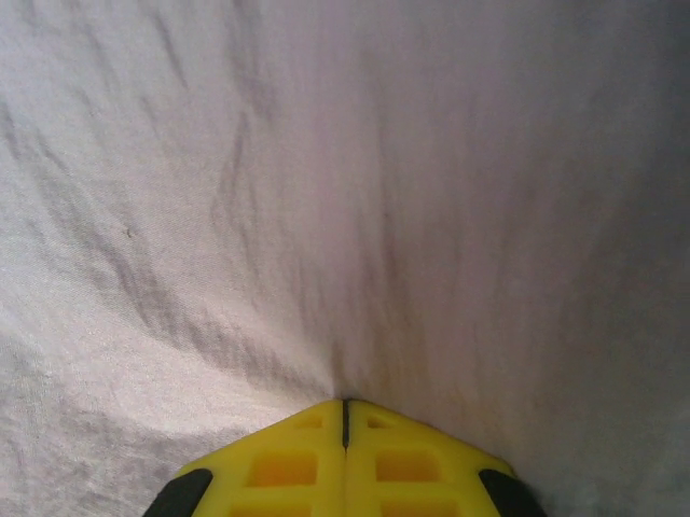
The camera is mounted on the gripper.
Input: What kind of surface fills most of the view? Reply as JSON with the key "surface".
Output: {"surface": "wrinkled cloth"}
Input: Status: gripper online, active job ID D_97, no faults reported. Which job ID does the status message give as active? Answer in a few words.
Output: Job ID D_97
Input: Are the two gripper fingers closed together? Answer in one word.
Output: Yes
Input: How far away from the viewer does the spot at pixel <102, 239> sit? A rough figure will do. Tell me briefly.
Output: The spot at pixel <102, 239> sits 4 inches from the camera.
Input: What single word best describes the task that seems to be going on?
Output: Grasping
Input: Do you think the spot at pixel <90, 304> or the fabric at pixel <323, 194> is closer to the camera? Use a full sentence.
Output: Of the spot at pixel <90, 304> and the fabric at pixel <323, 194>, the one in front from the camera's view is the fabric at pixel <323, 194>.
